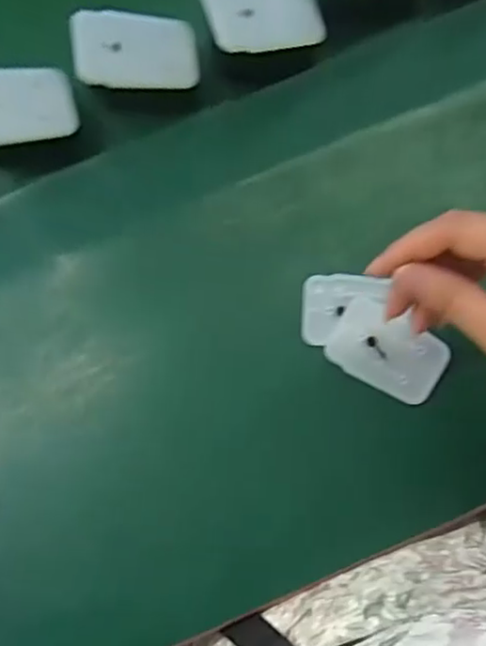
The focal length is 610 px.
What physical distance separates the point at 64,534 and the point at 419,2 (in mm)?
411

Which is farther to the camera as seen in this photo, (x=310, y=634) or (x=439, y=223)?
(x=310, y=634)

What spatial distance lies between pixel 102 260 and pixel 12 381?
0.305ft

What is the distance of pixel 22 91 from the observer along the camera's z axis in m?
0.405

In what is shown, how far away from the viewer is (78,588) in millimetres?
388

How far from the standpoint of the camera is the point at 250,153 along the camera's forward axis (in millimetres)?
413

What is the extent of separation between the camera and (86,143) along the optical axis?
42.9 centimetres

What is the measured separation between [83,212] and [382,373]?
0.680 ft

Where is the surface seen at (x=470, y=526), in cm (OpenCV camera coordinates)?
(14.7, 13.1, 36.7)

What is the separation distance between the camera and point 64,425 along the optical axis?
39.3cm

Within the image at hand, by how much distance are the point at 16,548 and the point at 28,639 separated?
0.059 m

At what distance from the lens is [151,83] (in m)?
0.403

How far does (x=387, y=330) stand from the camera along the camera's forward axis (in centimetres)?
37.2

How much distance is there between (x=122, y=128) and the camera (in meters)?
0.439

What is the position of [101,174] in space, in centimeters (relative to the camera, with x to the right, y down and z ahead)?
(-8.4, -8.7, 40.7)

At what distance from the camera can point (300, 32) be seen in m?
0.402

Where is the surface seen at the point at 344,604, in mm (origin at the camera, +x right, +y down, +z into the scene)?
(58, 161, 326)

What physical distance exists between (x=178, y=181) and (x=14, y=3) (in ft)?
1.459

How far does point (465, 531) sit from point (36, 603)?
277mm
